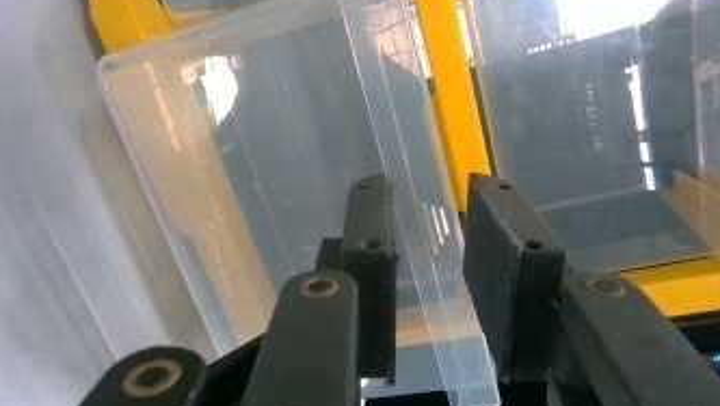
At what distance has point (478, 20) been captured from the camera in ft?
0.479

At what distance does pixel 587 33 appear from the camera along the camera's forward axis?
0.477ft

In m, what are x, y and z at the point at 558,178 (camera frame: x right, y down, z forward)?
(0.070, -0.009, 0.161)

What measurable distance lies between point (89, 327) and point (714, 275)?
201 millimetres

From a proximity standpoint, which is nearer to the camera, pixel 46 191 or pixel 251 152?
pixel 46 191

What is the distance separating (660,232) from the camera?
0.162 meters

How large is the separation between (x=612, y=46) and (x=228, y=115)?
126mm

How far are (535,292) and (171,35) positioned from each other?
124 mm

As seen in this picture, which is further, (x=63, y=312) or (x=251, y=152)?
(x=251, y=152)

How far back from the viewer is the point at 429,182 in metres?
0.100

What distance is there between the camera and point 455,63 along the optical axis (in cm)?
14.4

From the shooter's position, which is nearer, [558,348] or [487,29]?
[558,348]

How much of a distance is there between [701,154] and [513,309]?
12.2cm

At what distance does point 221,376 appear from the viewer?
64 mm

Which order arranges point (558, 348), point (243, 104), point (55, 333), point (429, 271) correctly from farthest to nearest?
point (243, 104)
point (55, 333)
point (429, 271)
point (558, 348)

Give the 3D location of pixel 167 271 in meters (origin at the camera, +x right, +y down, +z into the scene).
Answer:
(-0.070, 0.025, 0.176)

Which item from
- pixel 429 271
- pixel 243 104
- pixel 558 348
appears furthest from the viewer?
pixel 243 104

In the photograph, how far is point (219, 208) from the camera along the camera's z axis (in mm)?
166

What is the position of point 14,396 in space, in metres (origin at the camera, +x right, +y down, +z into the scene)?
(-0.083, 0.046, 0.118)

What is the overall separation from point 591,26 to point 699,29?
0.033 m

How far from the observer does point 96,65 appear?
0.161 metres

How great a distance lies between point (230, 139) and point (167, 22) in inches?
1.78

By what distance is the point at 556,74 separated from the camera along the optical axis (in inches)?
5.92
